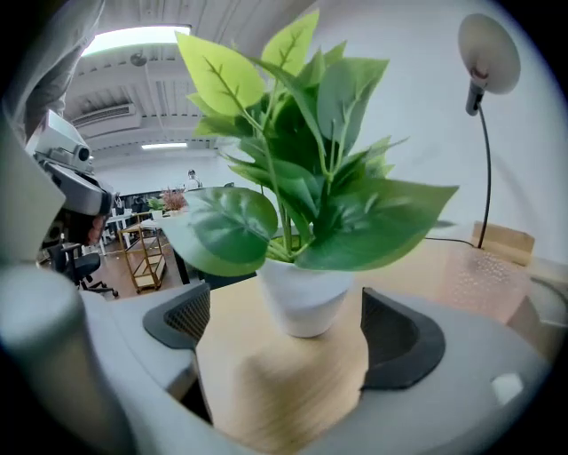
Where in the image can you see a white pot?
(303, 298)

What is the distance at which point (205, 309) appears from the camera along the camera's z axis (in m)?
0.070

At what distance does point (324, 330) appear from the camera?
4.81 inches
